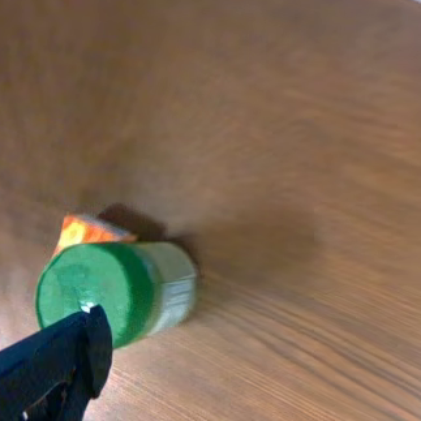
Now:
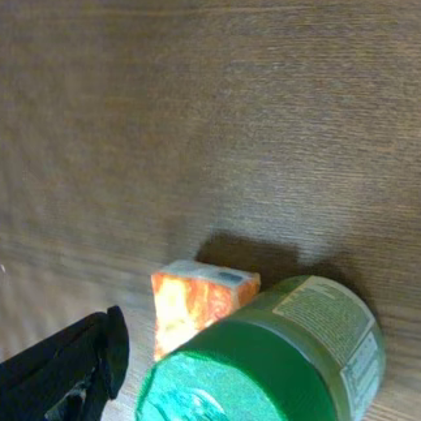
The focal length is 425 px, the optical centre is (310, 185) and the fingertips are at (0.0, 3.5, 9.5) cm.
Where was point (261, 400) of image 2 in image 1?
[119, 275]
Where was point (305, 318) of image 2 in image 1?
[154, 254]
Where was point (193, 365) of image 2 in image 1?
[85, 251]
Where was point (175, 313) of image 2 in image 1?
[73, 242]
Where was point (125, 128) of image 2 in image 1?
[76, 121]
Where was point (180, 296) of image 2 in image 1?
[80, 233]
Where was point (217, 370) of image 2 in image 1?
[98, 256]
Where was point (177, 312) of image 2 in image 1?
[75, 241]
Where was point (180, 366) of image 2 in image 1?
[78, 251]
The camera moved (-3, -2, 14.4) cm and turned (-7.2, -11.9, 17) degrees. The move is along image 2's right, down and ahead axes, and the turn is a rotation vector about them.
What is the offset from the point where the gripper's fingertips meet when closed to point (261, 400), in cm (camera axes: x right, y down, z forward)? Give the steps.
Same point in image 1: (119, 275)
Lens distortion: small
Corrected for the turn = (119, 275) rotated by (7.2, 11.9, -17) degrees = (243, 252)
Parallax in y = 252 - 400 = -148 px
Pixels from centre = 252 - 185 = 67 px
Depth = (focal length * move down - pixels from centre * move ahead) / parallax = (425 * (-2) - 67 * 14.4) / (-148) = (-850 - 964.8) / (-148) = -1814.8 / (-148) = 12.3 cm
Right of the camera = (x - centre x) * depth / focal length = (261 - 310) * 12.3 / 425 = -1.4 cm
Down from the camera = (y - centre y) * depth / focal length = (400 - 185) * 12.3 / 425 = 6.2 cm
Offset = (right, down, depth) - fingertips = (-1.4, 6.2, 12.3) - (0.0, 3.5, 9.5) = (-1.4, 2.7, 2.8) cm
Between the fingers? no
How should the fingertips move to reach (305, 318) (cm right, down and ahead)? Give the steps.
Same point in image 1: (154, 254)
Lens distortion: small
Corrected for the turn = (154, 254) rotated by (7.2, 11.9, -17) degrees = (266, 226)
Parallax in y = 226 - 318 = -92 px
Pixels from centre = 226 - 185 = 41 px
Depth = (focal length * move down - pixels from centre * move ahead) / parallax = (425 * (-2) - 41 * 14.4) / (-92) = (-850 - 590.4) / (-92) = -1440.4 / (-92) = 15.7 cm
Right of the camera = (x - centre x) * depth / focal length = (305 - 310) * 15.7 / 425 = -0.2 cm
Down from the camera = (y - centre y) * depth / focal length = (318 - 185) * 15.7 / 425 = 4.9 cm
Offset = (right, down, depth) - fingertips = (-0.2, 4.9, 15.7) - (0.0, 3.5, 9.5) = (-0.2, 1.4, 6.2) cm
Between the fingers? no
